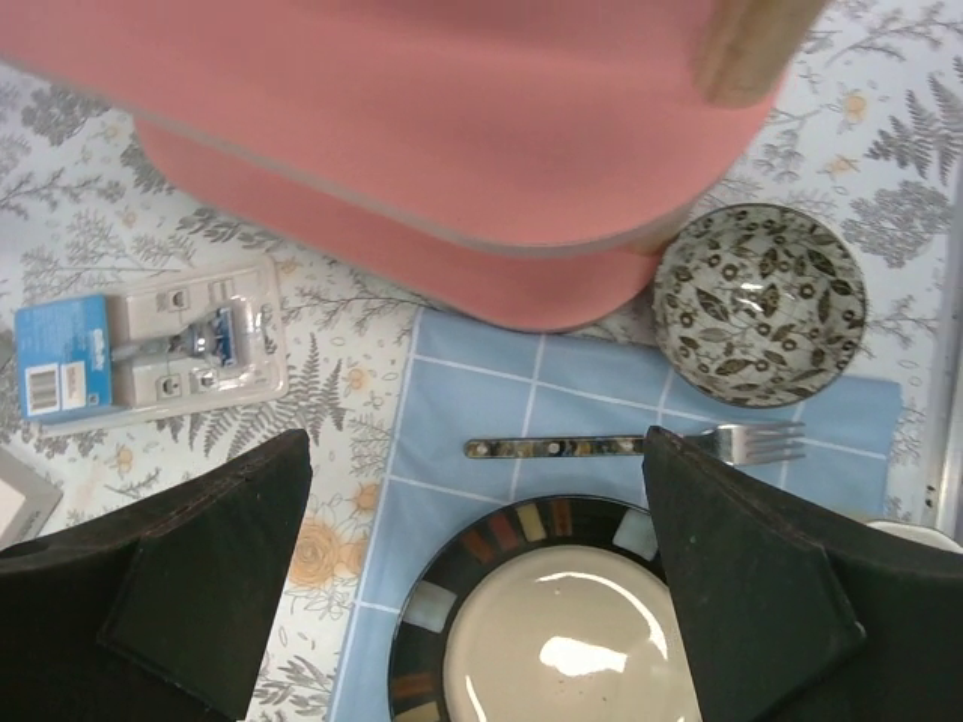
> If you walked around to the far side and faced the camera, would the light wooden post at pixel [754, 36] be on your right or left relative to the top tier at pixel [543, 127]?
Left
> If I pad the canvas so the fork at pixel [741, 444] ends up centred, which side needs the extra padding, right or left?
Right
> Taking horizontal pixel position as a number rising toward the right, does the top tier at pixel [543, 127] score higher than the fork at pixel [741, 444]?
No
